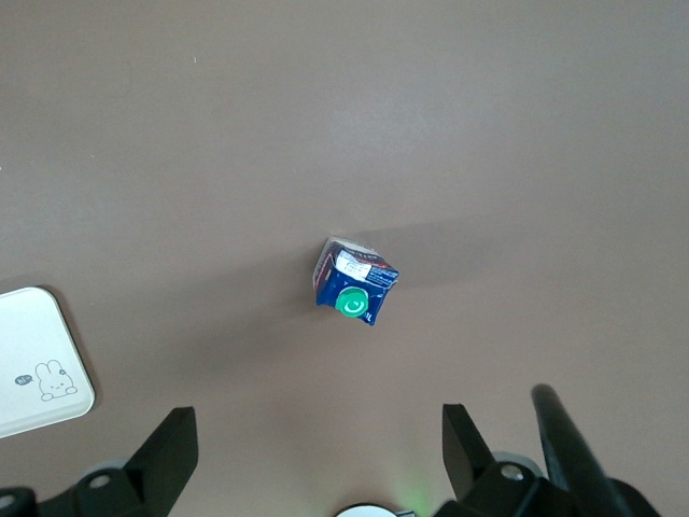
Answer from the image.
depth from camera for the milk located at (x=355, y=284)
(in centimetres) 44.0 cm
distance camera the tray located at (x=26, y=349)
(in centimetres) 64.7 cm
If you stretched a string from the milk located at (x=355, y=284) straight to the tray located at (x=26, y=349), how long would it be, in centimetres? 56.4 cm
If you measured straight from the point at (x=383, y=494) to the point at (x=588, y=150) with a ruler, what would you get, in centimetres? 65.2 cm
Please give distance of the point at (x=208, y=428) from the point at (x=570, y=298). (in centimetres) 62.5 cm
